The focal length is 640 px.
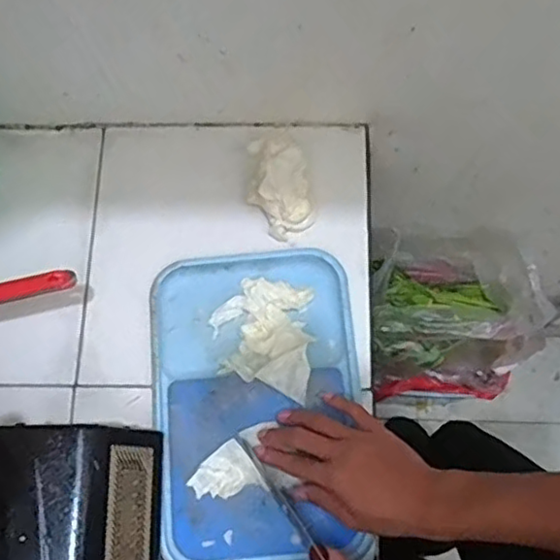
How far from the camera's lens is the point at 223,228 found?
0.695 metres

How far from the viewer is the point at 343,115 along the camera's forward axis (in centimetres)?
71.8

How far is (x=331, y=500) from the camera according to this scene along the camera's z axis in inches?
21.71

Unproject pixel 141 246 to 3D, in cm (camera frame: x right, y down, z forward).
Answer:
(-15.0, -3.7, 69.4)

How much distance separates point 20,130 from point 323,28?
1.220 feet

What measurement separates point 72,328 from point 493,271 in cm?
69.8

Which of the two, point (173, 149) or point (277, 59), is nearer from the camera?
point (277, 59)

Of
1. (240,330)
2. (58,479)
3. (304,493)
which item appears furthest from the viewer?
(240,330)

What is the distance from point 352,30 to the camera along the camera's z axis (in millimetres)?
588

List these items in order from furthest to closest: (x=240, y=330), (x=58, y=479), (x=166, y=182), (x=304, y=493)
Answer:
(x=166, y=182) → (x=240, y=330) → (x=304, y=493) → (x=58, y=479)

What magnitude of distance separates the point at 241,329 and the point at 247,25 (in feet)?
0.924

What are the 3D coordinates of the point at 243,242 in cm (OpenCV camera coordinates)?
(-4.0, -4.0, 69.1)

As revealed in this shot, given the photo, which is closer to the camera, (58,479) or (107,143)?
(58,479)

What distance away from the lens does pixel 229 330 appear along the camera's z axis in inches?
25.41

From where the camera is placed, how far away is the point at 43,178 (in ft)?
2.361

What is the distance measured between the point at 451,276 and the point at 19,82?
76.5cm

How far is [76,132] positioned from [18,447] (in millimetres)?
372

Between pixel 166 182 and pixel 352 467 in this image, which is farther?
pixel 166 182

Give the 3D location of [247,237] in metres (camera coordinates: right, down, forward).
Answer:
(-0.034, -0.046, 0.690)

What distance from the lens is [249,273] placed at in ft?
2.201

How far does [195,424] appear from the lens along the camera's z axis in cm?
61.1

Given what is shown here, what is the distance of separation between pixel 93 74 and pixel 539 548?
1.919ft

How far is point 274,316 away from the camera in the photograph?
0.638 meters
